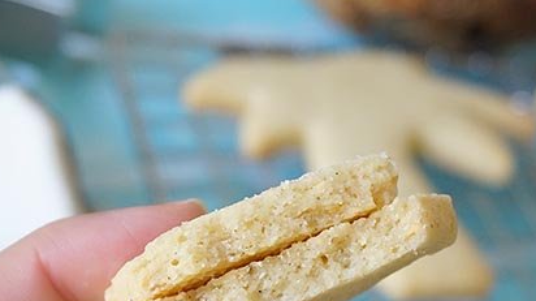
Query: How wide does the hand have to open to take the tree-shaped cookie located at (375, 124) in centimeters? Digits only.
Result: 6.5
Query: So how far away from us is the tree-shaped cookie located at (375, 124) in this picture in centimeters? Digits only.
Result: 34.8
